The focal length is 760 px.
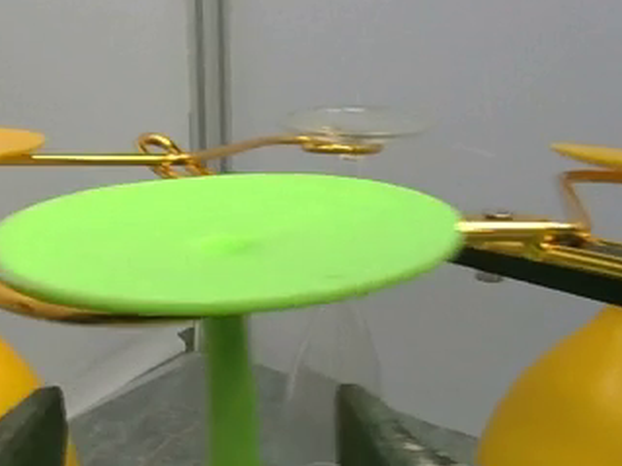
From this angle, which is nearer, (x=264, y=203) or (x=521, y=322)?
(x=264, y=203)

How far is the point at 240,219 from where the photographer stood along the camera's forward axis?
0.13 meters

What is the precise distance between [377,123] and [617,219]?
0.679ft

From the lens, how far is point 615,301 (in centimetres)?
16.8

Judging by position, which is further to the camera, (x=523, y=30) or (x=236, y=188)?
(x=523, y=30)

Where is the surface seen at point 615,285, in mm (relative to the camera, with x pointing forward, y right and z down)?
(167, 63, 11)

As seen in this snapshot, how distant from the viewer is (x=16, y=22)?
22.09 inches

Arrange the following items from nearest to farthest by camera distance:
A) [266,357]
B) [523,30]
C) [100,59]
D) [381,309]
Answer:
[523,30], [100,59], [381,309], [266,357]

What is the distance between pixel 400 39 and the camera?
2.138 feet

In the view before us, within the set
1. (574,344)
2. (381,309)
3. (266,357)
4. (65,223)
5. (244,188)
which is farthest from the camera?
(266,357)

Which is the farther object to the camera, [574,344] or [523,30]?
[523,30]

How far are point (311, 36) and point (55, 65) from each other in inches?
8.93

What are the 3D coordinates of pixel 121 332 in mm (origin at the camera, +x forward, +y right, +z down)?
(715, -183, 96)

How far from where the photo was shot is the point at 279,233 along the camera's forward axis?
0.409ft

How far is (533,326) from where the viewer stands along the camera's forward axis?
644mm

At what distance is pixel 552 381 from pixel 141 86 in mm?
508

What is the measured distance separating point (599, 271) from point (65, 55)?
20.87 inches

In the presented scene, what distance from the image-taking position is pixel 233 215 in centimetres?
13.5

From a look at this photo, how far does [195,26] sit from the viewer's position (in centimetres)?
73.1

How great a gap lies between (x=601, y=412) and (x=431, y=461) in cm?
18.6

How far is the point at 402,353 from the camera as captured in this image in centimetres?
71.8

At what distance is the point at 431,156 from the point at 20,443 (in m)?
0.58

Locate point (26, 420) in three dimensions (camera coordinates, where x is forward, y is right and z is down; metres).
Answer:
(0.115, -0.045, 0.030)
